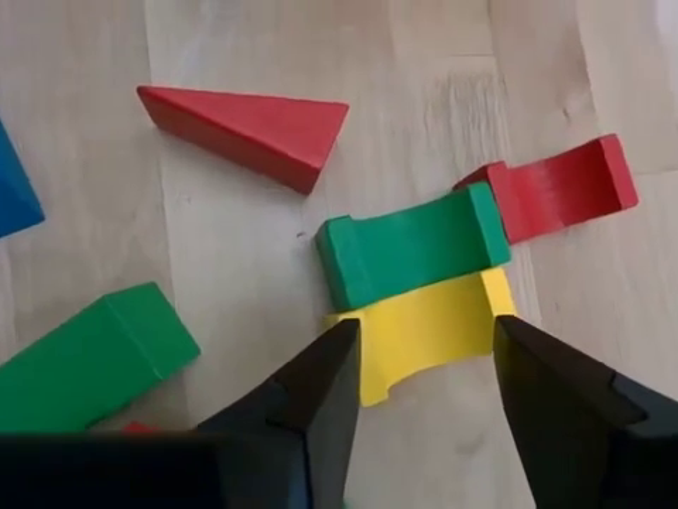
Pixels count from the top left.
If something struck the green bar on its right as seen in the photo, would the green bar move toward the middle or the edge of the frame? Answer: the edge
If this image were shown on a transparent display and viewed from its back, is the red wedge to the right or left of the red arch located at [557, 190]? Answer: right
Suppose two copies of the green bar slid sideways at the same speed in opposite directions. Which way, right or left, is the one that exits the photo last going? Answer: right
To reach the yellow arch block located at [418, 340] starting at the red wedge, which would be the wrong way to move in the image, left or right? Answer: left
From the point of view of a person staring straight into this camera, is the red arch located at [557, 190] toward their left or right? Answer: left
